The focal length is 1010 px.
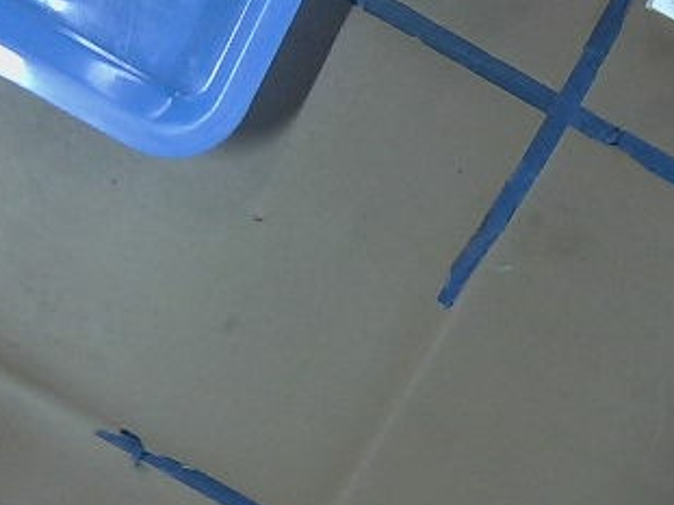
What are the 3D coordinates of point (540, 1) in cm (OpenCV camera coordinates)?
(8.5, -10.5, 41.6)

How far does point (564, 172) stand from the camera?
42.9 centimetres

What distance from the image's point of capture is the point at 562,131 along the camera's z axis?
0.426m

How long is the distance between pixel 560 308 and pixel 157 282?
0.185 metres

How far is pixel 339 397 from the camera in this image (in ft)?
1.543

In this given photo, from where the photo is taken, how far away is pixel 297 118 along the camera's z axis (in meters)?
0.445

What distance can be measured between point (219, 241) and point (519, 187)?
0.137 meters

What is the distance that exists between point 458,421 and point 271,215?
0.418ft

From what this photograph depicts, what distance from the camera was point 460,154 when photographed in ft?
1.430

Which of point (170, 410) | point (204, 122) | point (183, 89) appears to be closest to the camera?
point (204, 122)

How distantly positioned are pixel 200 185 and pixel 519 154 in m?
0.143

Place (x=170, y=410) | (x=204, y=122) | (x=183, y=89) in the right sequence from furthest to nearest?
(x=170, y=410)
(x=183, y=89)
(x=204, y=122)

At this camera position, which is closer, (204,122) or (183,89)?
(204,122)

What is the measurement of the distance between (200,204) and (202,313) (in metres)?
0.051

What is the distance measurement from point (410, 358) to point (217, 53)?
0.160 m

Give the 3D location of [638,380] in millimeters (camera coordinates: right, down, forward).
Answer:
(136, 58, 443)

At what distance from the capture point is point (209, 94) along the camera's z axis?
0.442m

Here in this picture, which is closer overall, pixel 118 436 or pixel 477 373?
pixel 477 373

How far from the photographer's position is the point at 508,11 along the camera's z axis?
42.0 centimetres

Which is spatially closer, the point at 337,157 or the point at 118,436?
the point at 337,157

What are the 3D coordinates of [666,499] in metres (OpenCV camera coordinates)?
(0.152, 0.115, 0.452)

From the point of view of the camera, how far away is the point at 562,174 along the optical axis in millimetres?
430

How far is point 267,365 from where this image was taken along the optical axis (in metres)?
0.473
